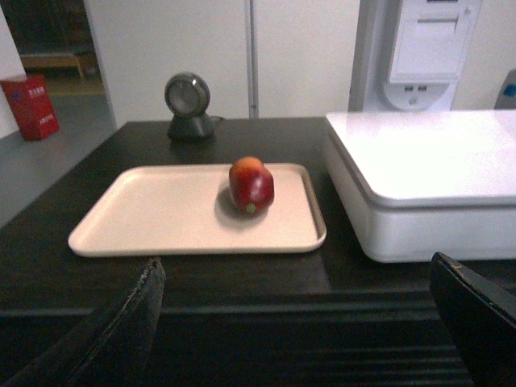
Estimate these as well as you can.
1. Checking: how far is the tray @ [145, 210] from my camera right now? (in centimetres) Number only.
44.7
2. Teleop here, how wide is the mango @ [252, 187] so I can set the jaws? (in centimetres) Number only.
5.6
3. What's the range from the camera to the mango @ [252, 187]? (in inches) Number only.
15.8
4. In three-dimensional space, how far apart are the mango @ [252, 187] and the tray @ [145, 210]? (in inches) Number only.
6.3
